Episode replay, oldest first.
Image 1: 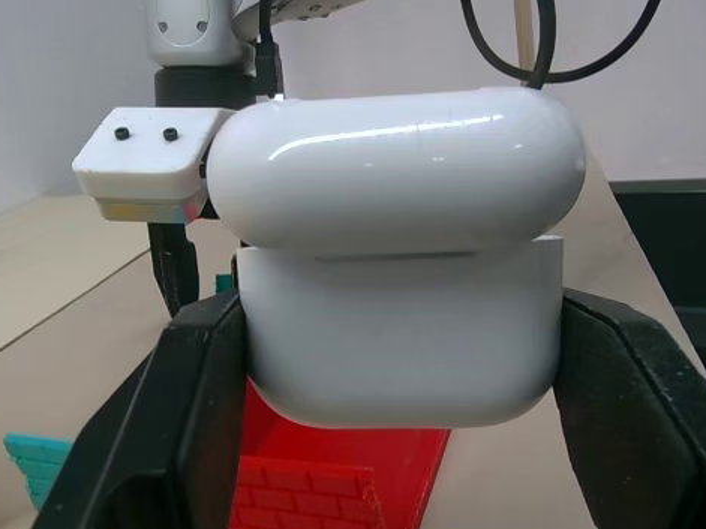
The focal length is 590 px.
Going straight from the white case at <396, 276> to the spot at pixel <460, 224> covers 0.015 m.
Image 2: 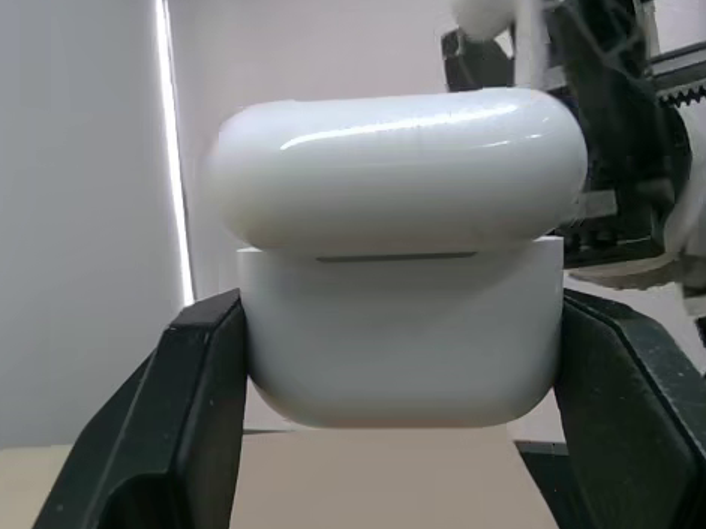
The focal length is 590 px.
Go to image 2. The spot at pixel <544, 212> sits 0.077 m from the camera.
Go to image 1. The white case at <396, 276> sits 0.086 m from the camera.
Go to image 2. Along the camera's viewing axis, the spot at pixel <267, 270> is 0.088 m out.
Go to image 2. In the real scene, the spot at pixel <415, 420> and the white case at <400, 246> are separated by 0.029 m, point to point.
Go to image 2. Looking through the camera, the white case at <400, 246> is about 0.080 m away.
